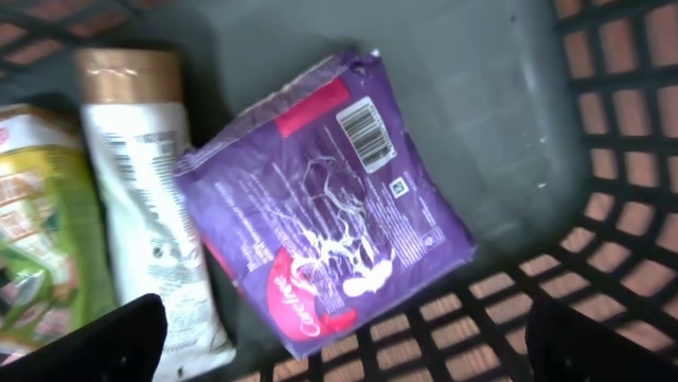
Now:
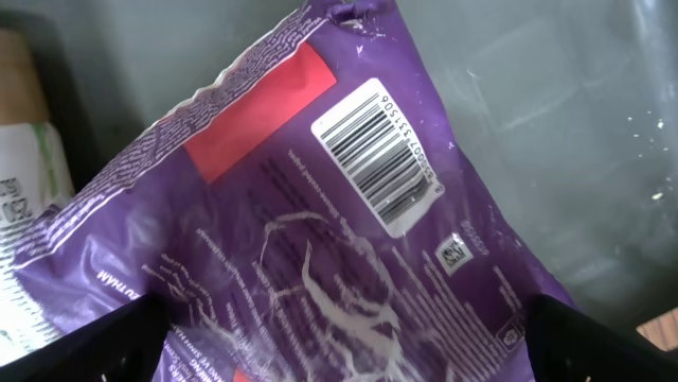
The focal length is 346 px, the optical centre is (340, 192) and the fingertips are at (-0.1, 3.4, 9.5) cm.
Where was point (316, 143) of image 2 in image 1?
[337, 124]
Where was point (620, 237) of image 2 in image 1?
[517, 209]
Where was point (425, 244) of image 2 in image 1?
[384, 179]
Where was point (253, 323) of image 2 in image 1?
[301, 211]
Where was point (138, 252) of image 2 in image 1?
[239, 171]
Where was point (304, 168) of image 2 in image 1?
[330, 135]
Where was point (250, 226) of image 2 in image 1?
[300, 162]
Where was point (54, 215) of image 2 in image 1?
[197, 150]
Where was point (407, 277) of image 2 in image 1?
[372, 194]
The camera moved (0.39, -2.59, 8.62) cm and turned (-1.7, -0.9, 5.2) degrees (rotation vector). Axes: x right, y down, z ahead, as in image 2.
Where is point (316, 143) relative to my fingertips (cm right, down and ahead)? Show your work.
In image 1: (337, 124)
Lens distortion: small
With the camera's turn undone = (337, 124) rotated by (1.7, 0.9, -5.2) degrees = (336, 114)
Parallax in y = 114 - 143 = -29 px
Pixels from centre = 114 - 192 = -78 px
Depth = (focal length · move down - pixels from centre · move ahead) / parallax = (346 · (-2.59) - (-78) · 8.62) / (-29) = (-896.14 - (-672.36)) / (-29) = -223.78 / (-29) = 7.7 cm
Right of the camera = (x - centre x) · depth / focal length = (316 - 340) · 7.7 / 346 = -0.5 cm
Down from the camera = (y - centre y) · depth / focal length = (143 - 192) · 7.7 / 346 = -1.1 cm
From the fingertips = (right, down, depth) - fingertips = (-0.5, -1.1, 7.7) - (-0.1, 3.4, 9.5) = (-0.4, -4.5, -1.8) cm
If I closed now, would that point be between the fingertips? no
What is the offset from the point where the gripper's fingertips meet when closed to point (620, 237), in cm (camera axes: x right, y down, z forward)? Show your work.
In image 1: (517, 209)
Lens distortion: small
With the camera's turn undone = (517, 209) rotated by (1.7, 0.9, -5.2) degrees = (524, 182)
Parallax in x = 524 - 620 = -96 px
Pixels from centre = 524 - 340 = 184 px
Depth = (focal length · move right - pixels from centre · move ahead) / parallax = (346 · 0.39 - 184 · 8.62) / (-96) = (134.94 - 1586.08) / (-96) = -1451.14 / (-96) = 15.1 cm
Right of the camera ≈ 12.4 cm
Down from the camera ≈ 2.0 cm
From the fingertips = (right, down, depth) - fingertips = (12.4, 2.0, 15.1) - (-0.1, 3.4, 9.5) = (12.5, -1.4, 5.6) cm
If I closed now, would that point be between the fingertips? no
